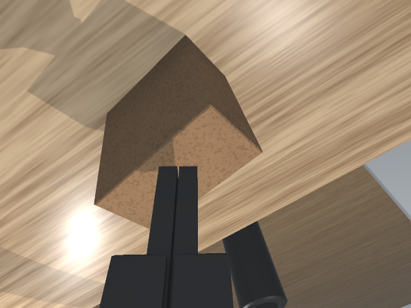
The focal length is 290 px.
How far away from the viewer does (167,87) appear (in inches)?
7.29

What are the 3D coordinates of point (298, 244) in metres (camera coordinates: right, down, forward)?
(0.666, 0.650, 2.092)

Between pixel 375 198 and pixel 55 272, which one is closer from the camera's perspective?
pixel 55 272

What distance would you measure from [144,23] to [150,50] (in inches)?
0.76

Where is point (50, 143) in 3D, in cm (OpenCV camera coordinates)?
(-13.3, -0.9, 25.3)

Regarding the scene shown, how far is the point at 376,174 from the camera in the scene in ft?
4.294

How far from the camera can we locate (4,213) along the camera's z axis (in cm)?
29.7

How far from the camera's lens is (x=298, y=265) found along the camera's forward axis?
2.318 m

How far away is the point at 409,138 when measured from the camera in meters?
0.330

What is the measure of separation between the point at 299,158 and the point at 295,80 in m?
0.099

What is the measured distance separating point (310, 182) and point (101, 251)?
270 millimetres

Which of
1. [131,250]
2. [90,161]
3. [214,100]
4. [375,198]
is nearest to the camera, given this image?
[214,100]

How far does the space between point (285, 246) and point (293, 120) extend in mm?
1986

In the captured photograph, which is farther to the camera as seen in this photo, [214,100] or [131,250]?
[131,250]

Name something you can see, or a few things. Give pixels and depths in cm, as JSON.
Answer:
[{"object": "box", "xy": [171, 132], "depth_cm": 15.1}]

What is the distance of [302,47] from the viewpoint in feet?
0.771

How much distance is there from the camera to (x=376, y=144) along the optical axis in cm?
32.7

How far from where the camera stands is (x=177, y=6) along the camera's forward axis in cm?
20.0
